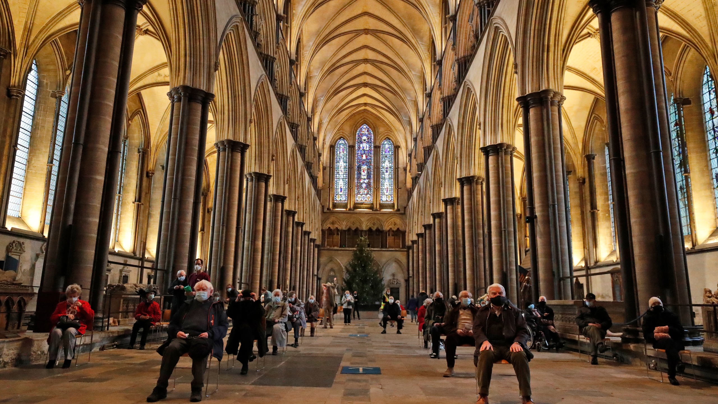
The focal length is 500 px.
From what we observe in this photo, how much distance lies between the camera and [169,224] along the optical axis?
11.4 metres

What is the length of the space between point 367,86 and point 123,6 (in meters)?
30.4

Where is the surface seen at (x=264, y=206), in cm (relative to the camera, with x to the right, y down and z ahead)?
(-377, 20, 1973)

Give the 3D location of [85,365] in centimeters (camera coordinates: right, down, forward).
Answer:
(-334, 200, 604)

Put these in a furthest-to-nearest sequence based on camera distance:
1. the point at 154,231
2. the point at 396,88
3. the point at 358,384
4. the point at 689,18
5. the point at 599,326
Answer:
the point at 396,88, the point at 154,231, the point at 689,18, the point at 599,326, the point at 358,384

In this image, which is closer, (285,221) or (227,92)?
(227,92)

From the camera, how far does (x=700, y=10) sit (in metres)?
14.5

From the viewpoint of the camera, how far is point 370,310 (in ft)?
117

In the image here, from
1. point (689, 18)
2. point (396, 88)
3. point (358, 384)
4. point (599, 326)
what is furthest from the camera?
point (396, 88)

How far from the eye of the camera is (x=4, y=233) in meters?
15.2

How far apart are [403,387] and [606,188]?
2126cm

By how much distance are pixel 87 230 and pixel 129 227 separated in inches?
706

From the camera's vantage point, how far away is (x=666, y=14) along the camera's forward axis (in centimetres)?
1499

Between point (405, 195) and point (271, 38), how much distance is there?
76.2ft

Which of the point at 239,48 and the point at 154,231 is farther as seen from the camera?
the point at 154,231

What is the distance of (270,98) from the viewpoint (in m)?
19.6

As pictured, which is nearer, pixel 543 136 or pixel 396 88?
pixel 543 136

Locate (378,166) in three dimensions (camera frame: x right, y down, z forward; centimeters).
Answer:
(163, -300, 4156)

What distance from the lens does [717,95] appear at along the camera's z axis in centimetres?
1547

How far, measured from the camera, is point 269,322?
7.82 m

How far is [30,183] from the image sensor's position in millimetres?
17078

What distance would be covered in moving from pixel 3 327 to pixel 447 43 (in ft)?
64.3

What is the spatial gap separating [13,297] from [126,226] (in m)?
13.4
